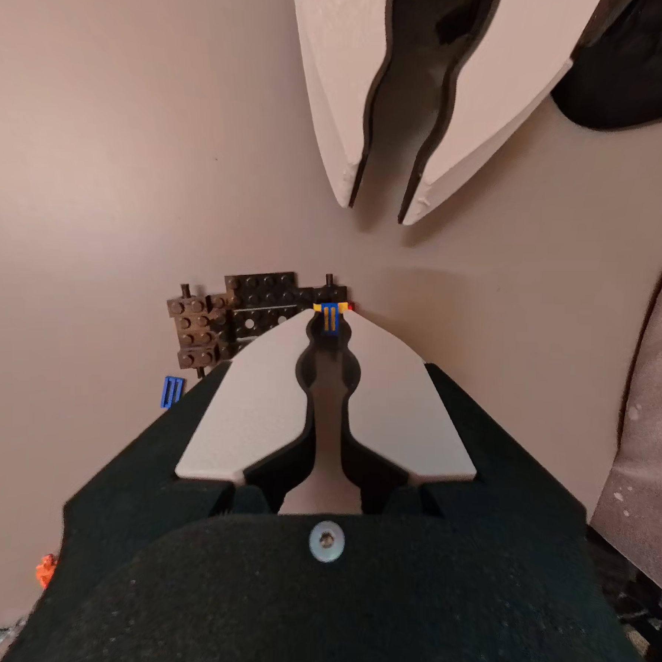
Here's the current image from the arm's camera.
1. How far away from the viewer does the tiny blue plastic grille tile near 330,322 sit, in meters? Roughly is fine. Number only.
0.14
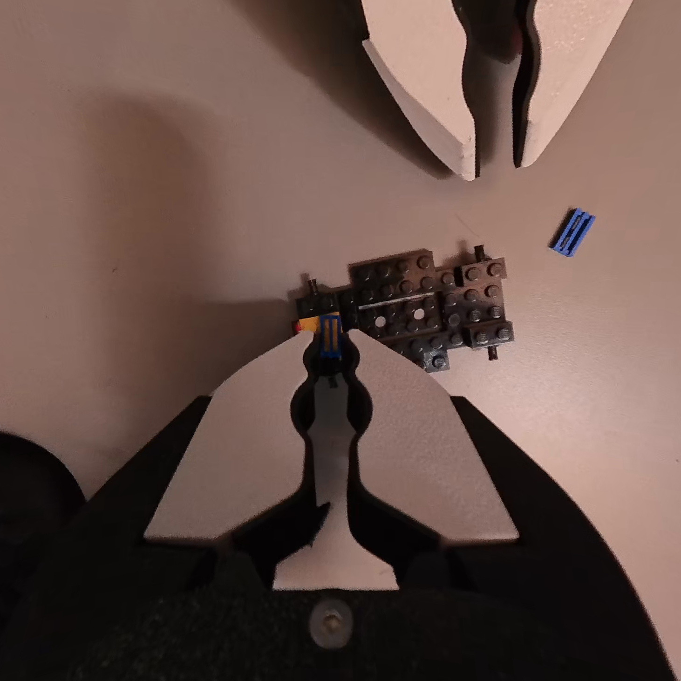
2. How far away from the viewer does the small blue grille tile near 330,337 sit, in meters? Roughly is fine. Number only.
0.14
